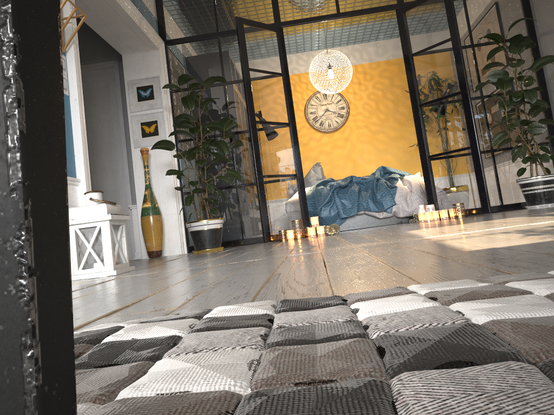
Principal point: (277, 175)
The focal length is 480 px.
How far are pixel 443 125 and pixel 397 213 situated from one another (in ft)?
3.66

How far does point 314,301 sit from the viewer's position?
70 centimetres

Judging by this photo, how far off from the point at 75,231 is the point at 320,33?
18.3 ft

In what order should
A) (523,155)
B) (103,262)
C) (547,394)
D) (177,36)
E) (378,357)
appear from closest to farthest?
(547,394) → (378,357) → (103,262) → (523,155) → (177,36)

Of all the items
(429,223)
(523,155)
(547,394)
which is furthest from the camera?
(523,155)

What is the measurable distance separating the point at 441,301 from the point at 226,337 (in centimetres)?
25

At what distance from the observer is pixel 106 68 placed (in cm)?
561

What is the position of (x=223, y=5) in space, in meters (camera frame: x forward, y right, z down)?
(5.38, -0.60, -1.90)

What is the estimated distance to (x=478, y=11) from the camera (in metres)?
5.16

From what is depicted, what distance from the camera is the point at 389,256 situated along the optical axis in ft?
4.92

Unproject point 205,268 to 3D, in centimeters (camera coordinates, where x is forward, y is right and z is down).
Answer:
(205, -31, 40)

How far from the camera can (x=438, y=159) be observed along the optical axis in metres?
4.91

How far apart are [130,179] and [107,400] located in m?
5.22

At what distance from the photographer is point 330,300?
0.69 metres

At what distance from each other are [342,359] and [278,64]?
497cm

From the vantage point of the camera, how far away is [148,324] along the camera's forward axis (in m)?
0.63

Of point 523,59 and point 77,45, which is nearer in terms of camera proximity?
point 77,45

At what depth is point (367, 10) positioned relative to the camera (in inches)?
206

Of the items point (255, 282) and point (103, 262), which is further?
point (103, 262)

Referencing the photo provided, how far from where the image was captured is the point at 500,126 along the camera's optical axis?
5018mm

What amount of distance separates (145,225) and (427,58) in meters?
3.34

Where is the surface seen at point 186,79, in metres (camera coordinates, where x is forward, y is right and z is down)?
(4.92, -0.93, -0.98)

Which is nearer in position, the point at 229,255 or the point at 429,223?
the point at 229,255
